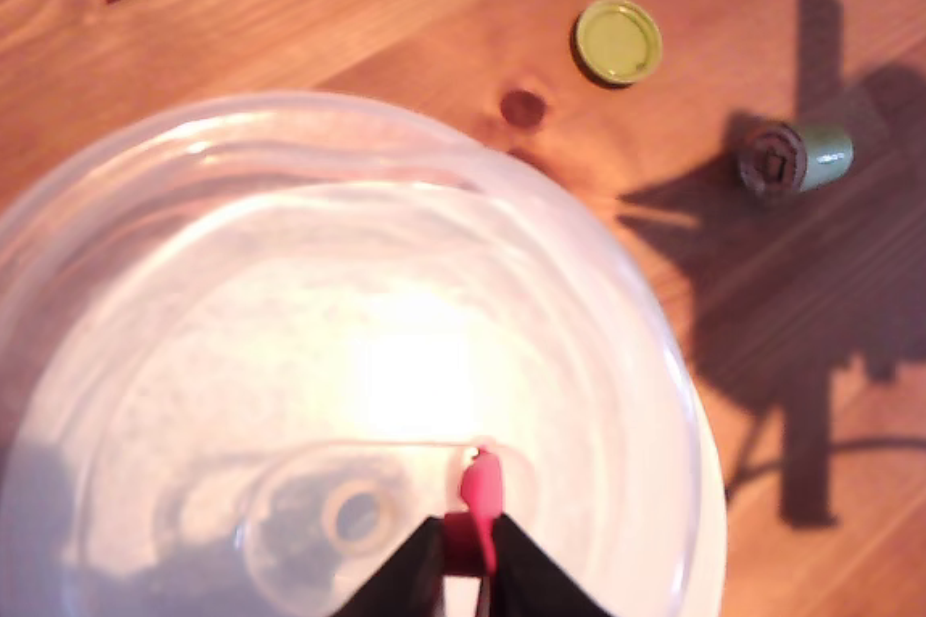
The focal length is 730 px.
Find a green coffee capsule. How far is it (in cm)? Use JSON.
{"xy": [794, 155], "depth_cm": 24.2}
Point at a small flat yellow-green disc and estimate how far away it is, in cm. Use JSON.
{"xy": [617, 39], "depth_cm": 25.1}
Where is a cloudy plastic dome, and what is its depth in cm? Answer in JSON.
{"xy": [321, 389], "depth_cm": 19.2}
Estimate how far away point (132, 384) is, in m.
0.18
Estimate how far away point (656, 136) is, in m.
0.26
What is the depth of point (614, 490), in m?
0.21
